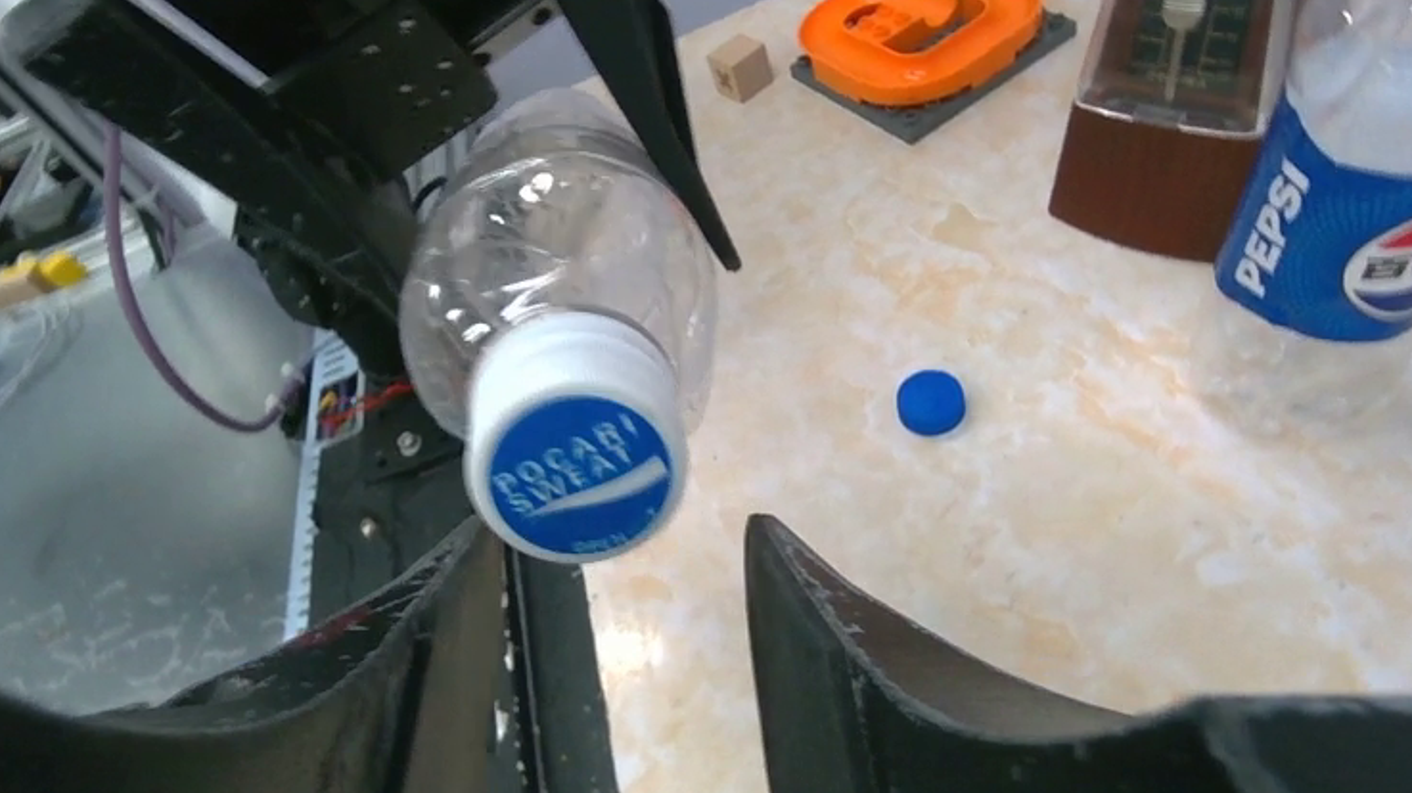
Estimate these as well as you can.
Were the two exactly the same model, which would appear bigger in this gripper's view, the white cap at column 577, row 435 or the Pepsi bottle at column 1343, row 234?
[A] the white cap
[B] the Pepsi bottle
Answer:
A
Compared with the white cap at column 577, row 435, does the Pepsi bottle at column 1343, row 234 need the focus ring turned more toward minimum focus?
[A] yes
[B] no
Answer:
B
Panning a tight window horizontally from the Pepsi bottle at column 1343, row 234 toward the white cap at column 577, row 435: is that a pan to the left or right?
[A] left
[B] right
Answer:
A
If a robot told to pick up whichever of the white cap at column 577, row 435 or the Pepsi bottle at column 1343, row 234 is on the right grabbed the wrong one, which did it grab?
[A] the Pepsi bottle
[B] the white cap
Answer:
B
